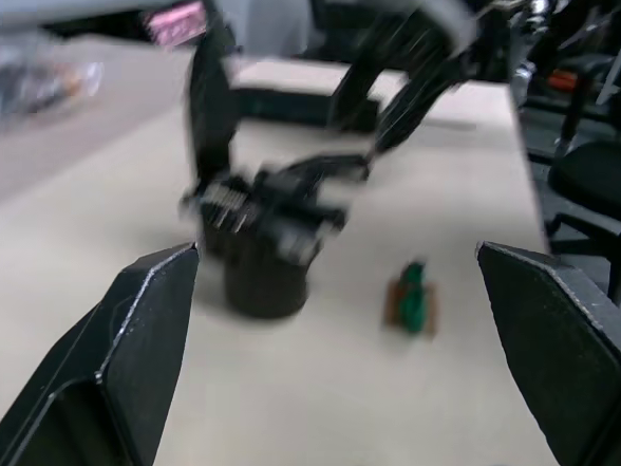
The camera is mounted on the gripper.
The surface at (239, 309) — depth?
It's roughly 0.220m from the lens.
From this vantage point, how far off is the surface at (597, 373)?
The camera is 0.062m from the surface at (597, 373).
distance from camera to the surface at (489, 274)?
It's 0.098m away.
